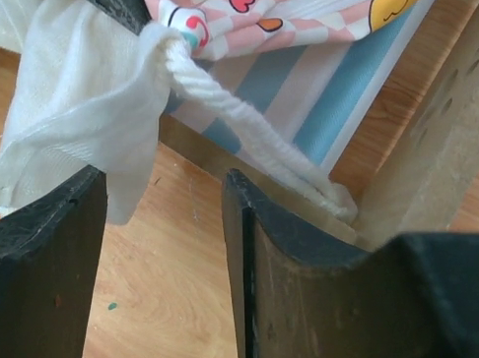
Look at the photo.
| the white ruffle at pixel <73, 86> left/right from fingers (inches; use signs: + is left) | 1.2 |
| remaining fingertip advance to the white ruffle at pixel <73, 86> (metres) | 0.017 |
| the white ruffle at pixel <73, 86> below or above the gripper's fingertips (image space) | above |
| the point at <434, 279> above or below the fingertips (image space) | below |
